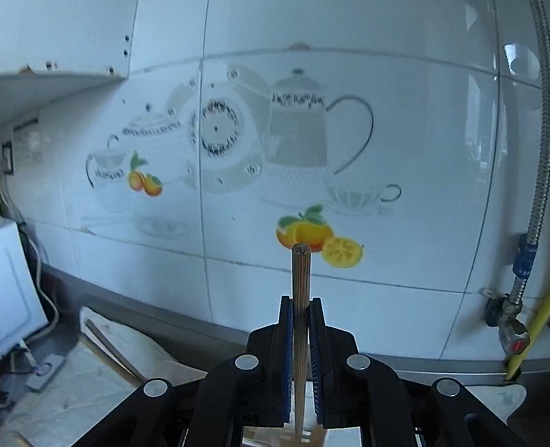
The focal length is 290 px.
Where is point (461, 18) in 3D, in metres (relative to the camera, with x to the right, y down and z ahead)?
(0.186, -0.216, 0.200)

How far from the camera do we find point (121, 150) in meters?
0.371

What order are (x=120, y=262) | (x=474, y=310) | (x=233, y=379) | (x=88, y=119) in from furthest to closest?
1. (x=120, y=262)
2. (x=88, y=119)
3. (x=474, y=310)
4. (x=233, y=379)

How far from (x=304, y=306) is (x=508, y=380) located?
1.278ft

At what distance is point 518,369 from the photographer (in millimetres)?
264

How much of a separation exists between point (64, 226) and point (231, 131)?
0.415 meters

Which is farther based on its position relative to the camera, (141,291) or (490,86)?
(141,291)

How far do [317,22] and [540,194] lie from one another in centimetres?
28.4

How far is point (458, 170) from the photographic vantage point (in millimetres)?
252

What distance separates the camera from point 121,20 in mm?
286

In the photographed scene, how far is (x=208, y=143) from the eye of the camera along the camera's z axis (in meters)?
0.328

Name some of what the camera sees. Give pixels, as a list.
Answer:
- chopstick (300, 285)

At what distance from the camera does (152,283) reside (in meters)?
0.428

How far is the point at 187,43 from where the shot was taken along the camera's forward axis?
29.7 centimetres

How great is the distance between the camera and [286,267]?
0.346 meters

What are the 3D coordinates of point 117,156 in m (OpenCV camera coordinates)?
(-0.232, -0.098, 0.377)

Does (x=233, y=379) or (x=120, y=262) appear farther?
(x=120, y=262)

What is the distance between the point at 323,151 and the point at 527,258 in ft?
0.815
